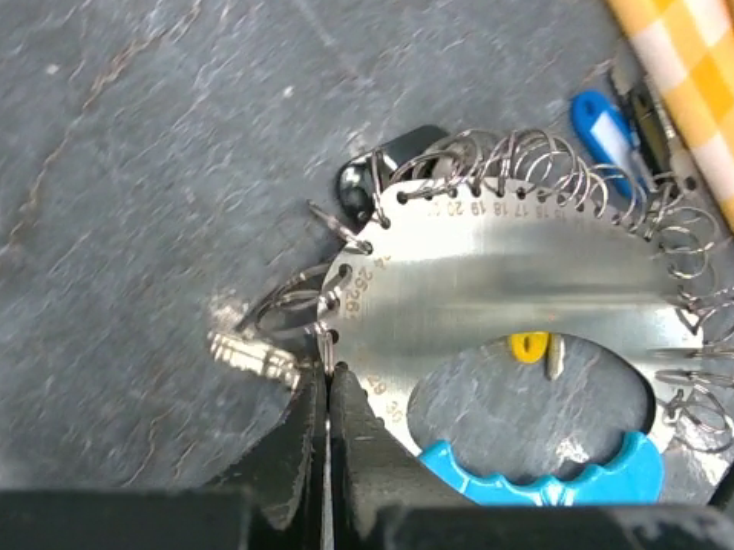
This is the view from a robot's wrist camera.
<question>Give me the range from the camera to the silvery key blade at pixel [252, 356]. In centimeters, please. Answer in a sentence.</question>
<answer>From where the picture was taken, the silvery key blade at pixel [252, 356] is about 16.1 cm away.</answer>
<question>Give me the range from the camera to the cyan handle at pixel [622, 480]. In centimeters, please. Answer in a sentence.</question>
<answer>From where the picture was taken, the cyan handle at pixel [622, 480] is about 21.0 cm away.</answer>
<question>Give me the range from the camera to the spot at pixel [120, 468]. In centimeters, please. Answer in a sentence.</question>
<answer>From where the picture was taken, the spot at pixel [120, 468] is about 14.2 cm away.</answer>
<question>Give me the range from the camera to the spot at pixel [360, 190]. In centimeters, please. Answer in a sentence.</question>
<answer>From where the picture was taken, the spot at pixel [360, 190] is about 18.2 cm away.</answer>
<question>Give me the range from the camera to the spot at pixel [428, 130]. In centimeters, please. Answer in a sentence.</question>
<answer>From where the picture was taken, the spot at pixel [428, 130] is about 19.8 cm away.</answer>
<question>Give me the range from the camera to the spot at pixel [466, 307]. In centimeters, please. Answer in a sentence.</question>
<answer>From where the picture was taken, the spot at pixel [466, 307] is about 18.9 cm away.</answer>
